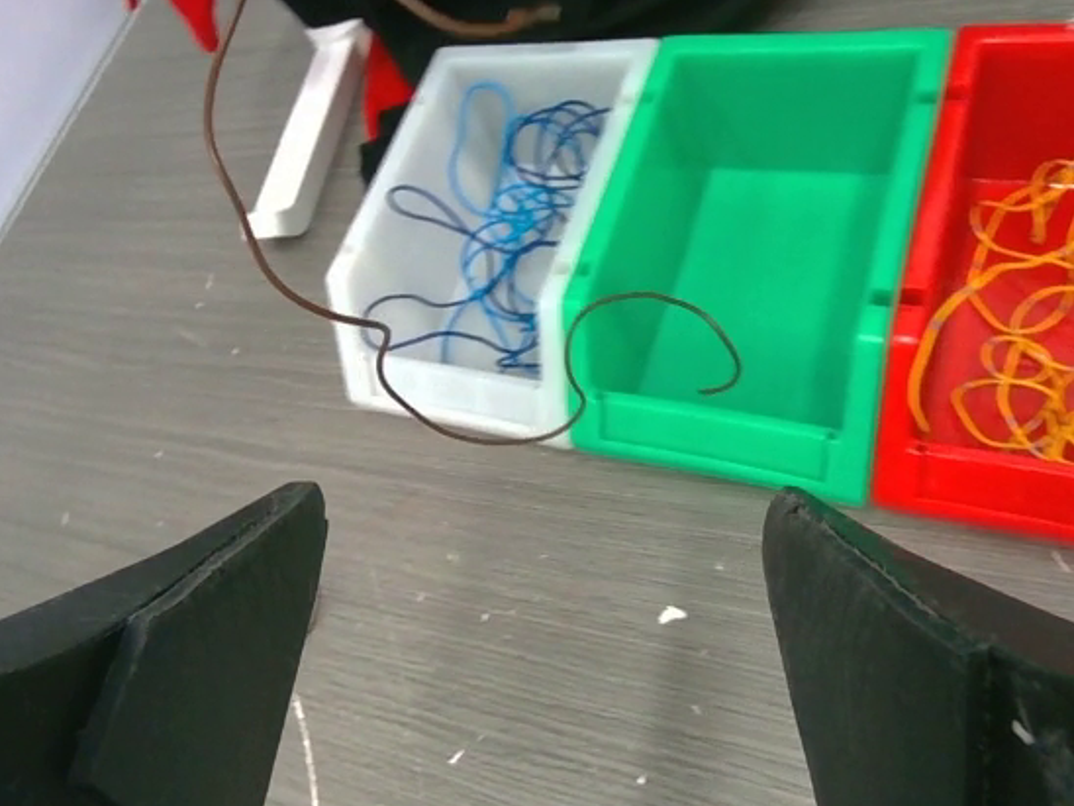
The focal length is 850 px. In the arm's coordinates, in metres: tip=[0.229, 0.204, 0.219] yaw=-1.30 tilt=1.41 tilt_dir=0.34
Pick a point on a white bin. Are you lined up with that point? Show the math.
White bin: pixel (400, 253)
Where the gripper would land if lowered vertically: (750, 705)
Offset right in the image: about -0.134 m
Offset up in the image: about 0.208 m
Image right, in the arm's axes = (cos(yaw), sin(yaw)) = (cos(-1.30), sin(-1.30)) = (0.267, -0.964)
Image up, in the arm's axes = (-sin(yaw), cos(yaw)) = (0.964, 0.267)
Move = offset right * image right + offset up * image up = -0.134 * (0.267, -0.964) + 0.208 * (0.964, 0.267) = (0.165, 0.185) m
Goal = tip + move = (0.229, 0.204) + (0.165, 0.185) = (0.394, 0.389) m
Distance to move = sqrt(0.165^2 + 0.185^2) = 0.248 m
Lined up (within 0.02 m)? 0.248 >= 0.02, so no
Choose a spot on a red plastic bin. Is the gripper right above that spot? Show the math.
Red plastic bin: pixel (1045, 89)
Where the gripper would land if lowered vertically: (750, 705)
Offset right in the image: about 0.148 m
Offset up in the image: about 0.203 m
Image right, in the arm's axes = (cos(yaw), sin(yaw)) = (cos(-1.30), sin(-1.30)) = (0.267, -0.964)
Image up, in the arm's axes = (-sin(yaw), cos(yaw)) = (0.964, 0.267)
Move = offset right * image right + offset up * image up = 0.148 * (0.267, -0.964) + 0.203 * (0.964, 0.267) = (0.235, -0.088) m
Goal = tip + move = (0.229, 0.204) + (0.235, -0.088) = (0.464, 0.116) m
Distance to move = sqrt(0.235^2 + (-0.088)^2) = 0.251 m
Lined up (within 0.02 m)? 0.251 >= 0.02, so no
